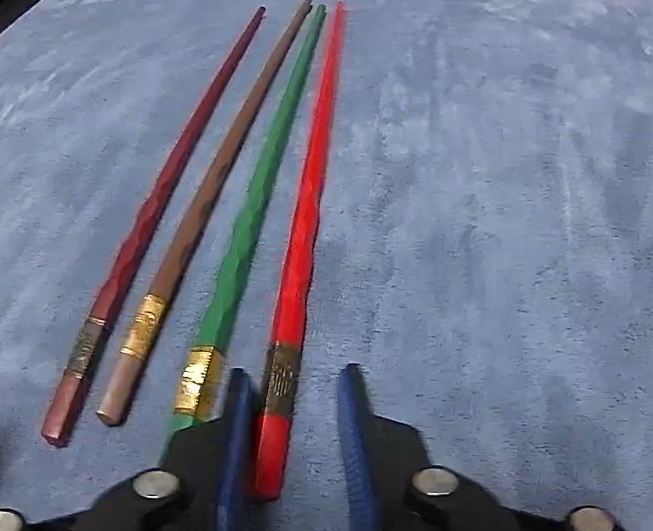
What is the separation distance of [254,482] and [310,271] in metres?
0.062

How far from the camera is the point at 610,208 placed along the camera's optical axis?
0.486 ft

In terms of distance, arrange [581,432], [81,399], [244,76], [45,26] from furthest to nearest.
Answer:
[45,26]
[244,76]
[81,399]
[581,432]

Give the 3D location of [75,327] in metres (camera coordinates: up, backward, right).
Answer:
(-0.020, -0.149, -0.079)

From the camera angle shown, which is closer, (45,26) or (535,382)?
(535,382)

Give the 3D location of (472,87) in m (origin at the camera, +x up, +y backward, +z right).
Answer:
(0.071, -0.194, 0.060)

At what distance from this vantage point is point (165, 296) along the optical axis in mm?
147

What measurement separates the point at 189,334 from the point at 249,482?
0.048m

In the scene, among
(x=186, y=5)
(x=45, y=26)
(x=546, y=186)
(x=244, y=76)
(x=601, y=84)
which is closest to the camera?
(x=546, y=186)

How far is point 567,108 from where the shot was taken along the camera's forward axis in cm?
18.0

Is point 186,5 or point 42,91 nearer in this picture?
point 42,91

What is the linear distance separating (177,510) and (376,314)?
8.0 centimetres

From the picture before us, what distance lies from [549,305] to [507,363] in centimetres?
2.2

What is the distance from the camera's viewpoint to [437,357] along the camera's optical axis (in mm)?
129

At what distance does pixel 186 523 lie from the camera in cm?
7.0

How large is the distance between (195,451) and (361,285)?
2.84 inches

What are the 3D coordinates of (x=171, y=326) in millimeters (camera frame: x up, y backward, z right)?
(-18, -145, -45)

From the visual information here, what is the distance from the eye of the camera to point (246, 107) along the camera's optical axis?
201 millimetres

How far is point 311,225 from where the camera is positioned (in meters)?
0.158

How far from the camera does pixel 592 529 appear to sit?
0.208ft

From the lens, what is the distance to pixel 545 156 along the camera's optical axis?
166 mm

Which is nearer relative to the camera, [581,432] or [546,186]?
[581,432]

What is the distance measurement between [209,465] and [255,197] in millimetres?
101
